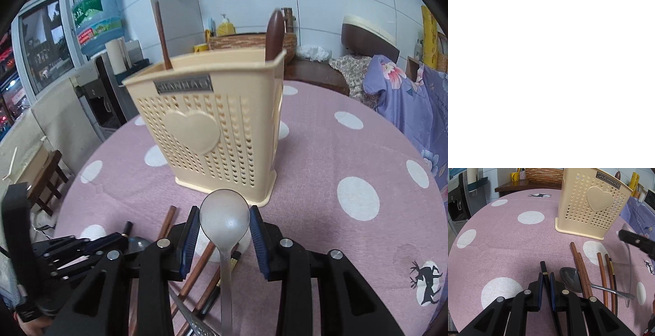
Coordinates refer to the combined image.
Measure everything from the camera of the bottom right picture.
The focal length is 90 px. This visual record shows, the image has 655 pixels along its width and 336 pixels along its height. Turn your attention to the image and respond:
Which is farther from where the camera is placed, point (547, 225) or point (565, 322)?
point (547, 225)

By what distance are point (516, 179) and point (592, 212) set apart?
0.905 metres

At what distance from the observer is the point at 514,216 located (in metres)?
0.213

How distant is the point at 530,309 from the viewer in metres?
0.064

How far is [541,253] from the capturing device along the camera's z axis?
15.4 cm

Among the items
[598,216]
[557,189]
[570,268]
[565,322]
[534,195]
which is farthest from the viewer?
[557,189]

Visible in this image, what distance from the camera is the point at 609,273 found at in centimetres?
14.5

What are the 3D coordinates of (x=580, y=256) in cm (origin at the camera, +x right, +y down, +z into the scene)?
(5.1, 0.8, 15.3)

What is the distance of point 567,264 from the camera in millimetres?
148

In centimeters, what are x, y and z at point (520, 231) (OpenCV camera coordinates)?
(-6.6, -4.5, 18.1)

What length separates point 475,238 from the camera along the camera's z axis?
0.493ft

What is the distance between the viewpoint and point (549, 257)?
0.152 metres

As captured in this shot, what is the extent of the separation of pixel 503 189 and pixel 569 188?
0.638 metres

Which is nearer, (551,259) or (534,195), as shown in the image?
(551,259)

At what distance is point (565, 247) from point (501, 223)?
0.545 ft

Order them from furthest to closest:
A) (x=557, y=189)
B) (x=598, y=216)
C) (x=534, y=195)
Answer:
(x=557, y=189), (x=534, y=195), (x=598, y=216)

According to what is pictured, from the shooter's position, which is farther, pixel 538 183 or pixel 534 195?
pixel 538 183

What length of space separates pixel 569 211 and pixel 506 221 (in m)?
0.154

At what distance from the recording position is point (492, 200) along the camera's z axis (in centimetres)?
58.7

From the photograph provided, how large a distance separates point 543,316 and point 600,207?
0.201 m

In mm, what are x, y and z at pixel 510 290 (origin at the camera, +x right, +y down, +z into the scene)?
(-57, 54, 108)

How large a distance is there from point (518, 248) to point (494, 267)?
0.180 ft

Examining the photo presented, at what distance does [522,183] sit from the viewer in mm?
532
